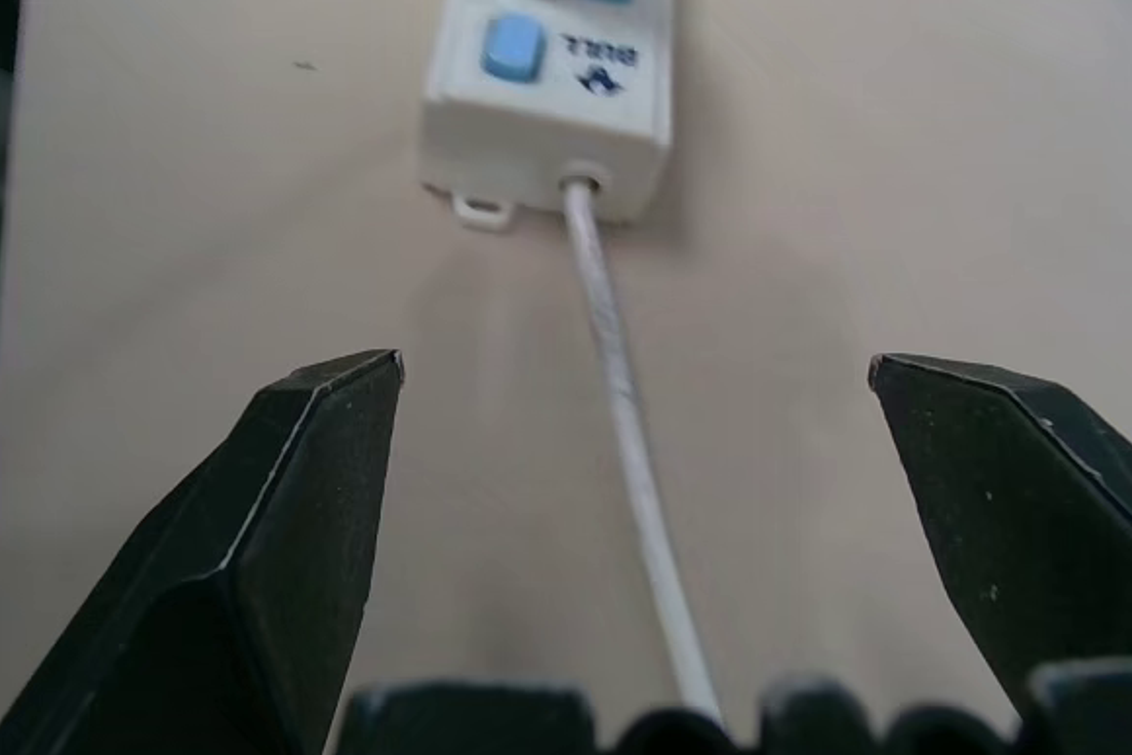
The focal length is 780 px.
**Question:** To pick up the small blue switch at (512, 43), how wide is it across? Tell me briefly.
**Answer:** Somewhere near 1.4 centimetres.

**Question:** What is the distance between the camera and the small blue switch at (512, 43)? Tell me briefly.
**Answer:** About 17.8 centimetres from the camera.

